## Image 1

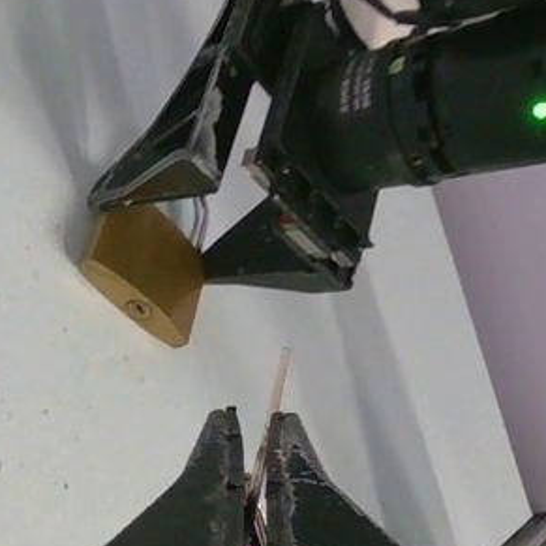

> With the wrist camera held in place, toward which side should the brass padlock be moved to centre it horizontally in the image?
right
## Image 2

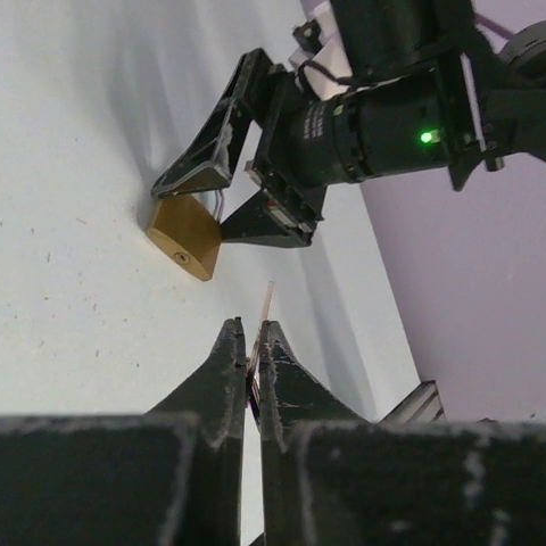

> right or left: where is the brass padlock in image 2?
left
